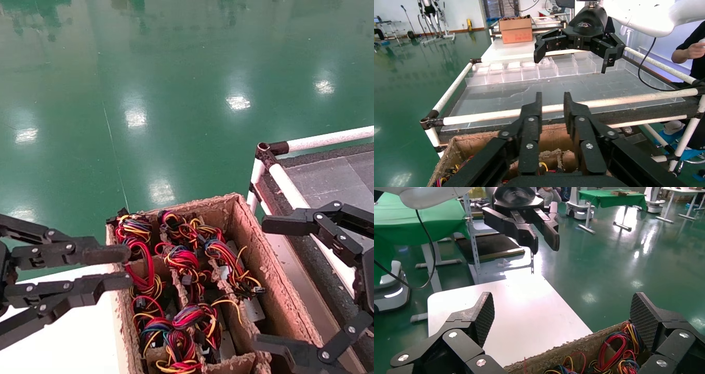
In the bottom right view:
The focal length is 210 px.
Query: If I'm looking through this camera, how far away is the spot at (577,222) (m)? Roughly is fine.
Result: In camera coordinates, the spot at (577,222) has a depth of 4.1m.
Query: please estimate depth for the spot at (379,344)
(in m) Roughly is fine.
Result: In camera coordinates, the spot at (379,344) has a depth of 1.5m.
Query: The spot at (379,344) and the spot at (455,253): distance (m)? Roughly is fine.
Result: The distance separating the spot at (379,344) and the spot at (455,253) is roughly 1.5m.
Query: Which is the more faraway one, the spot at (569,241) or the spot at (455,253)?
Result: Checking the spot at (569,241) against the spot at (455,253), the farther from the camera turns out to be the spot at (569,241).
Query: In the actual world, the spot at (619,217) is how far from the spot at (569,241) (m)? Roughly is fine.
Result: The distance separating the spot at (619,217) and the spot at (569,241) is roughly 1.9m.
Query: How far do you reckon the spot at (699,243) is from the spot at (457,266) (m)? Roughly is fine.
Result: As the crow flies, the spot at (699,243) to the spot at (457,266) is 3.6m.
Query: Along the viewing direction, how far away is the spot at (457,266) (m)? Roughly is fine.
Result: The spot at (457,266) sits 2.4m from the camera.
